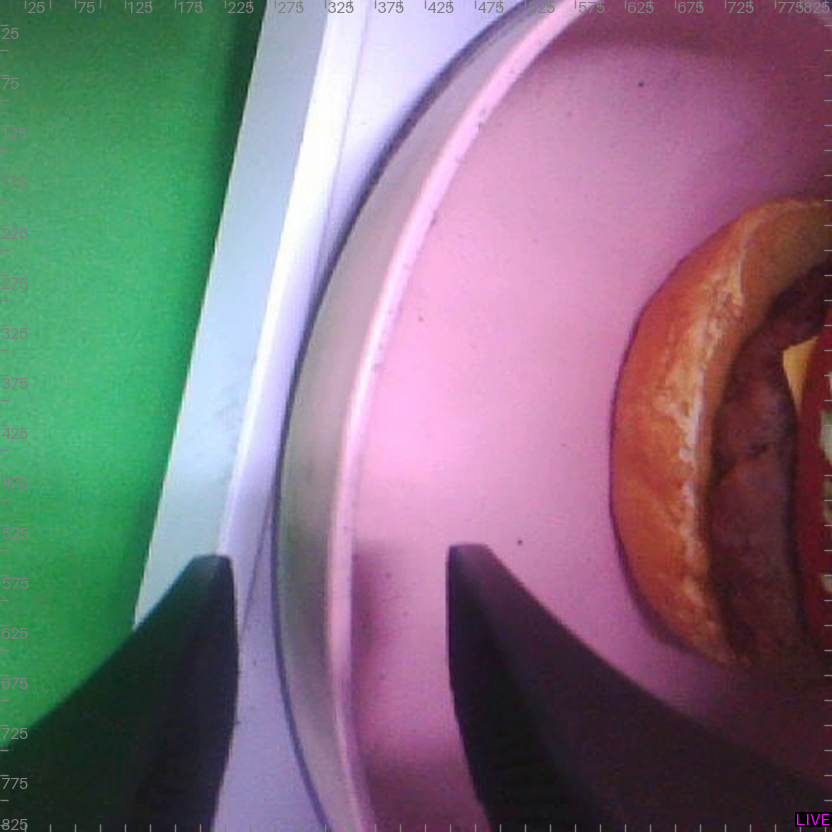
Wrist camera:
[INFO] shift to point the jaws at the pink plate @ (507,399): right by 3.9 cm / up by 0.2 cm
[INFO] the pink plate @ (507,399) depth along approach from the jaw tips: 7.3 cm
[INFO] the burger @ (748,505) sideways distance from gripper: right by 8.9 cm
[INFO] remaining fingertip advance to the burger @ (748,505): 6.1 cm
